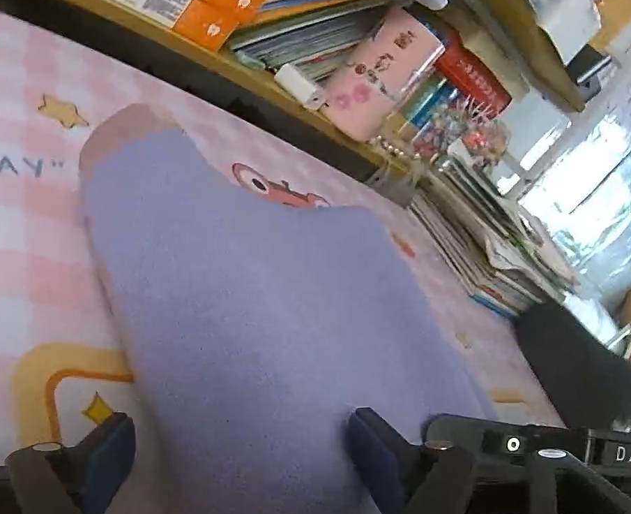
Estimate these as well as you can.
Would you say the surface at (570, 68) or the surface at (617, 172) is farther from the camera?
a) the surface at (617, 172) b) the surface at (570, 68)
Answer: a
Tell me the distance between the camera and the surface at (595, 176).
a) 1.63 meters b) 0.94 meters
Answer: a
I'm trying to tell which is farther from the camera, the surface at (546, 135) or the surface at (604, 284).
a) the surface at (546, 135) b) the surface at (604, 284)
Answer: b
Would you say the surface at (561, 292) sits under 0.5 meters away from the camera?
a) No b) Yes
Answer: a
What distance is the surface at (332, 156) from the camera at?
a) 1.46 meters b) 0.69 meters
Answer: b
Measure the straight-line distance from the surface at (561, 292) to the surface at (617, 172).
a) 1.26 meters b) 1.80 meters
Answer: a
